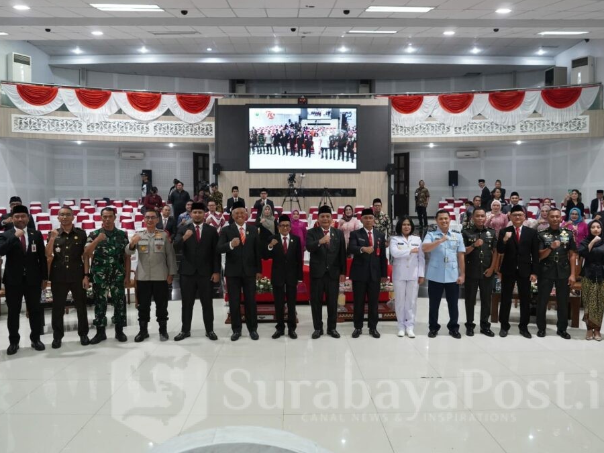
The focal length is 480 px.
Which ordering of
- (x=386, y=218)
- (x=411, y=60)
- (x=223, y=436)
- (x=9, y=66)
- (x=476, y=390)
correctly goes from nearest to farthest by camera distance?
1. (x=223, y=436)
2. (x=476, y=390)
3. (x=386, y=218)
4. (x=9, y=66)
5. (x=411, y=60)

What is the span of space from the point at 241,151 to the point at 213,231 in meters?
8.78

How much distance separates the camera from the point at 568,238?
562cm

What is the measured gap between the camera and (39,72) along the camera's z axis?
15.3m

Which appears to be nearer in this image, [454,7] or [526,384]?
[526,384]

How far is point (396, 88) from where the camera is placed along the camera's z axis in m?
18.5

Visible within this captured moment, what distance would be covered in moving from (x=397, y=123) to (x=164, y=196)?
28.3 ft

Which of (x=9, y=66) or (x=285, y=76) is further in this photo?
(x=285, y=76)

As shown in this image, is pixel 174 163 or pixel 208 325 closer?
pixel 208 325

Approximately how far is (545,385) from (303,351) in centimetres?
229

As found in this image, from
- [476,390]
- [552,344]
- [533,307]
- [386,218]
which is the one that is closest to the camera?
[476,390]

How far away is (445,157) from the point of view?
17434mm

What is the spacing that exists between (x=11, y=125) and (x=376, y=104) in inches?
389

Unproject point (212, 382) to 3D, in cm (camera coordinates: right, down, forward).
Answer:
(-77, 135, 416)

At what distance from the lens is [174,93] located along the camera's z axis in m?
13.7

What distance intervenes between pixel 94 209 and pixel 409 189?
34.4ft

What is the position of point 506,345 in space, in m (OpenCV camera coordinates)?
(2.26, 1.31, 5.33)

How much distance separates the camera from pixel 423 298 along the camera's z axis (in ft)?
26.6

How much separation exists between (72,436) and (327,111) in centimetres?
1210

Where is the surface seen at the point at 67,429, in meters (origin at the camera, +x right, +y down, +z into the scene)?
(-1.61, 1.39, 3.31)

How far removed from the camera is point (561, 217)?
5.70 m

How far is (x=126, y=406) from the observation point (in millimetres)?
3672

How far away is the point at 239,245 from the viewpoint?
18.3 ft
